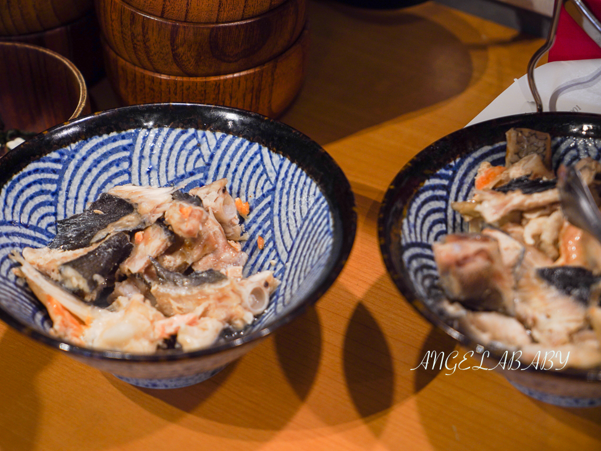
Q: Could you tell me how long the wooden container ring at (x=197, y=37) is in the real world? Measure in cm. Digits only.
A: 10.0
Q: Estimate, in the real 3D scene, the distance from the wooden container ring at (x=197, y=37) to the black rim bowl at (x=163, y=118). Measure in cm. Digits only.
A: 5.1
